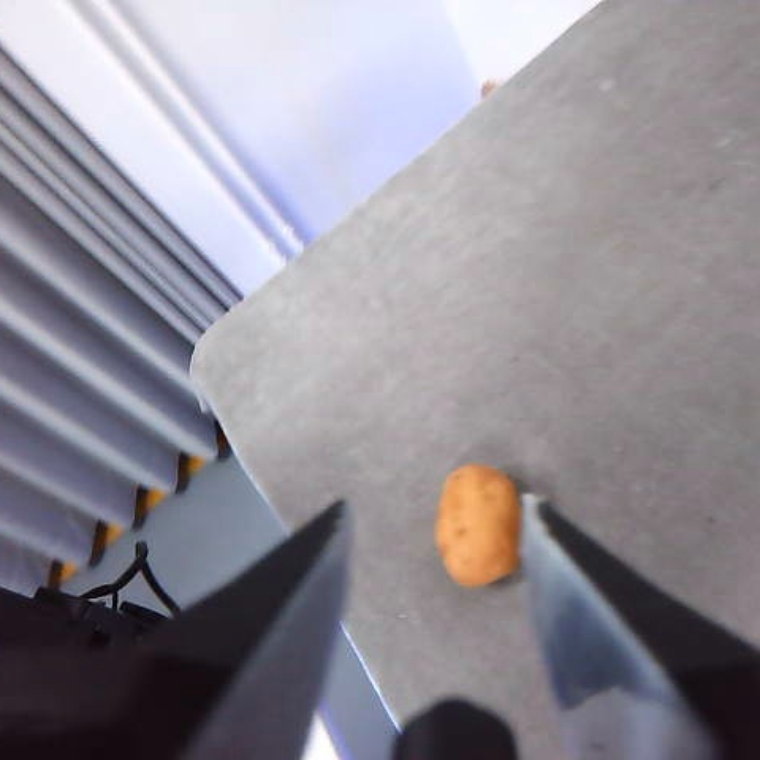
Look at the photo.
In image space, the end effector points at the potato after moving down.
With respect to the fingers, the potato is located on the right.
